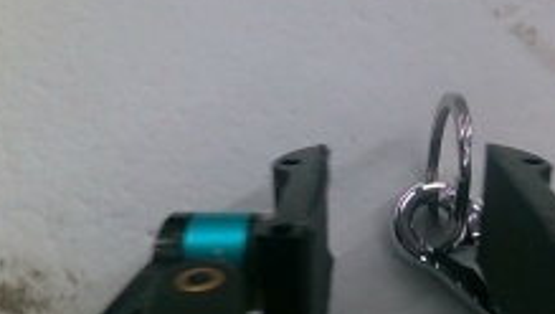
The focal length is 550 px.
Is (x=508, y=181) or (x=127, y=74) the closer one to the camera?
(x=508, y=181)

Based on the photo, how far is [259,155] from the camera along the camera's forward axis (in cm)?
12.1

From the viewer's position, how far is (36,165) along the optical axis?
120mm

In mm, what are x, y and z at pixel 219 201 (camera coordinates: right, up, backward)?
(-12, -9, -116)

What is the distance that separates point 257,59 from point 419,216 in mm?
54

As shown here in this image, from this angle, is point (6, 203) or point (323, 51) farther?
point (323, 51)

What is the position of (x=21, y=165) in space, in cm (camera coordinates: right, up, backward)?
(-5.1, -0.2, -12.0)

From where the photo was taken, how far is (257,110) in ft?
0.417

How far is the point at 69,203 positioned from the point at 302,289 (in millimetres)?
61

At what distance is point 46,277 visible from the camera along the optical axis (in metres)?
0.108

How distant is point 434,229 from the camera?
113 mm

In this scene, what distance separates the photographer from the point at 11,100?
0.419ft

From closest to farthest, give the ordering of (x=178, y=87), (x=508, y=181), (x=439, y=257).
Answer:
(x=508, y=181)
(x=439, y=257)
(x=178, y=87)

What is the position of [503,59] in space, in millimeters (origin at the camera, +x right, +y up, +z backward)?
(58, 25, -136)

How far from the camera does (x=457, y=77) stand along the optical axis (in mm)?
133

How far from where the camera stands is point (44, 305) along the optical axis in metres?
0.106

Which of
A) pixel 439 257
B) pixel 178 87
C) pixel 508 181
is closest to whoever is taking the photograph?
pixel 508 181

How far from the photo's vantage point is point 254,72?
132 mm

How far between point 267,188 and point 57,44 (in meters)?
0.061

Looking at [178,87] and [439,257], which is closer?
[439,257]

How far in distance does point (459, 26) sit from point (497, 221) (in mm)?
70

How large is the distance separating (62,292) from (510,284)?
8.0cm

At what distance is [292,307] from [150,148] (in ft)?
0.194
